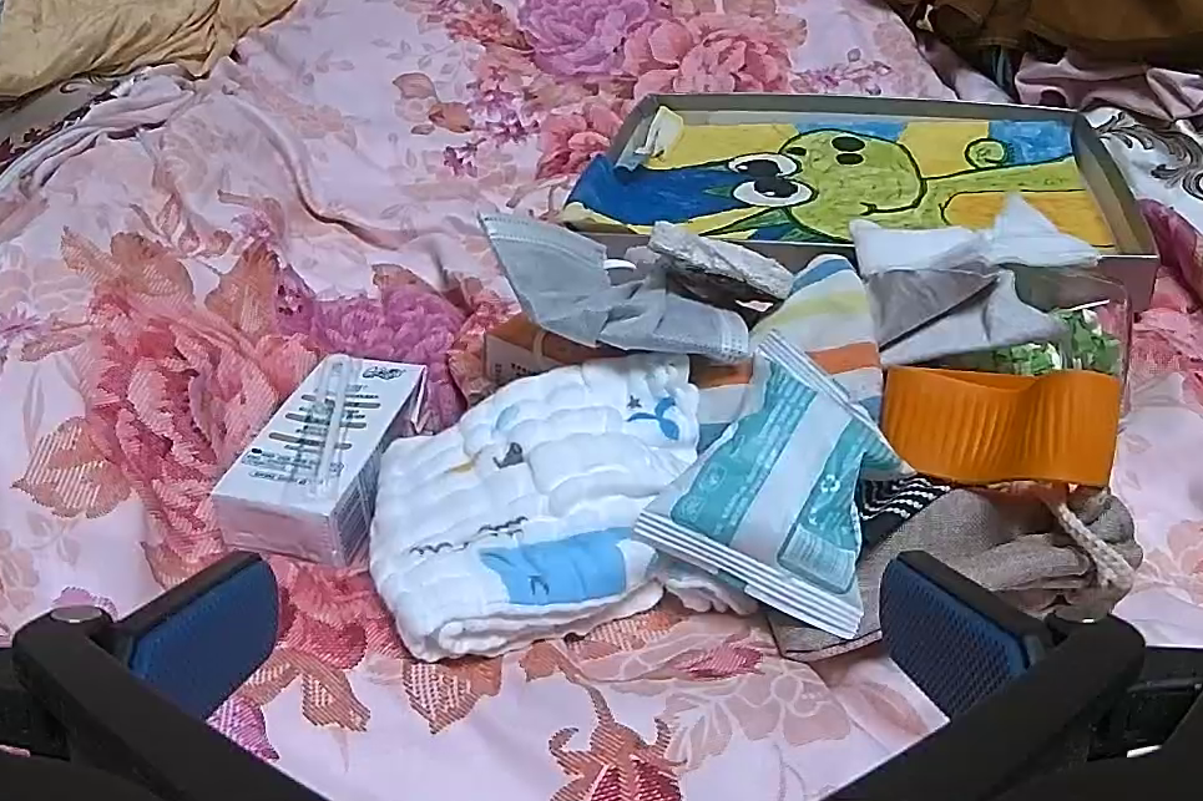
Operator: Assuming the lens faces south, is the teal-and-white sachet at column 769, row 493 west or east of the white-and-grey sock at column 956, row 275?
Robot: East.
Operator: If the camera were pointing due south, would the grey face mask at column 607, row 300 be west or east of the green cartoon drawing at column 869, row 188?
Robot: East.
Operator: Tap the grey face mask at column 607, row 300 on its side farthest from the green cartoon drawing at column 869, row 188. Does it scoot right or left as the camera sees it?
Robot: Right.
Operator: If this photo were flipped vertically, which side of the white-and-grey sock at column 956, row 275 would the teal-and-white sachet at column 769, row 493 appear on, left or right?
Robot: Left.
